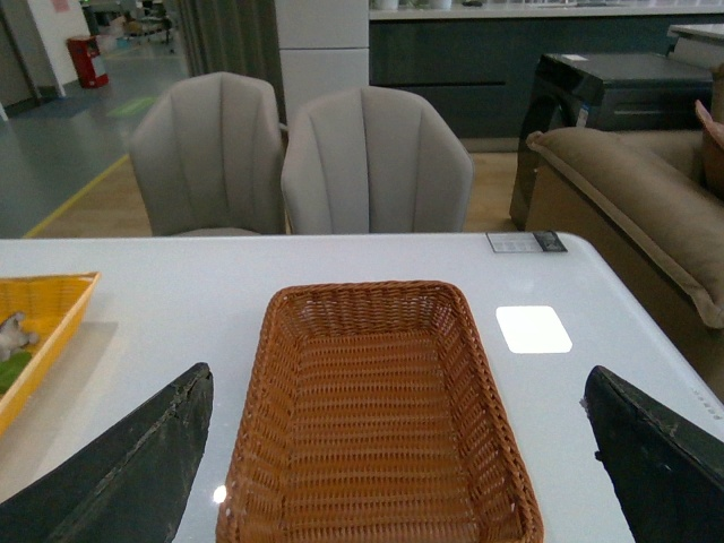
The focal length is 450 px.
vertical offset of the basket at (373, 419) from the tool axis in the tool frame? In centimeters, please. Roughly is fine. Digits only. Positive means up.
-31
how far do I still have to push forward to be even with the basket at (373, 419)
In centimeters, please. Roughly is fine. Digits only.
27
